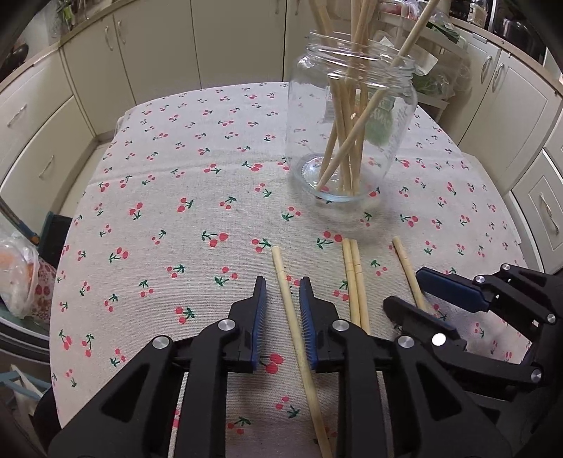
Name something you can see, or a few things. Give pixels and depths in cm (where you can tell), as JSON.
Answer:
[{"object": "cherry-print tablecloth", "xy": [175, 211], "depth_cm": 15.8}, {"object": "clear glass jar", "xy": [352, 123]}, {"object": "plastic bag", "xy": [17, 275]}]

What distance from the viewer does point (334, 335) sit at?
2.93 inches

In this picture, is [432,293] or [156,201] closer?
[432,293]

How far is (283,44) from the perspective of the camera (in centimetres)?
64.9

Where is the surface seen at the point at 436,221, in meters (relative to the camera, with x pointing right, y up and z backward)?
(0.145, 0.007, -0.163)

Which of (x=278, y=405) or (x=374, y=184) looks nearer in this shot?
(x=278, y=405)

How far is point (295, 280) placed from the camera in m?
0.133

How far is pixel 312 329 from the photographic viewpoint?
7.9 centimetres

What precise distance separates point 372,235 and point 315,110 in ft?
0.320

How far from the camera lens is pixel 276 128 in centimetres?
22.2

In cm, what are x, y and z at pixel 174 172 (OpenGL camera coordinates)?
(-9.8, 5.3, -18.0)

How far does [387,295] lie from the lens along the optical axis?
0.420 feet

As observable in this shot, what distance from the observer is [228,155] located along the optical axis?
0.195m

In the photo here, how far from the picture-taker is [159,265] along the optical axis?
0.435ft

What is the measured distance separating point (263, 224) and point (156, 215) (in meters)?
0.088

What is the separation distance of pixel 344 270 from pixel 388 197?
85 millimetres

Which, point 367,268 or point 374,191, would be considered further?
point 374,191

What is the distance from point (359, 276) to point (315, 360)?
0.078 meters
